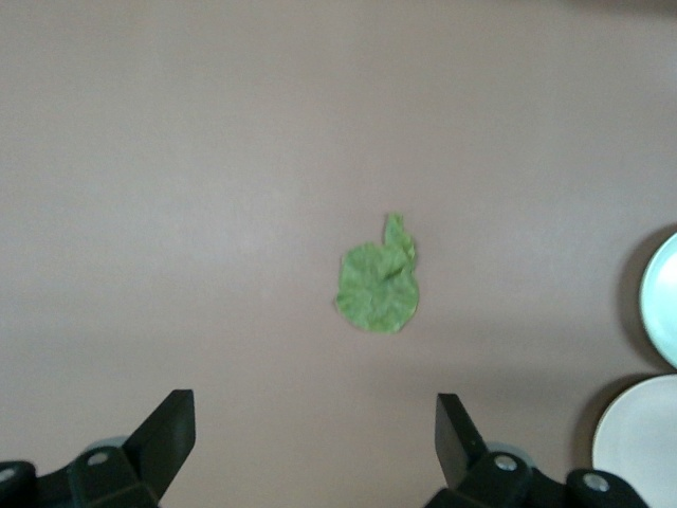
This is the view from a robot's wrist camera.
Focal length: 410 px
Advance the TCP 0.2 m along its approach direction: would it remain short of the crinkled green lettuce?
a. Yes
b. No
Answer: a
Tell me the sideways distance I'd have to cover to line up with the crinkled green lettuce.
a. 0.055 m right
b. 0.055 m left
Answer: a
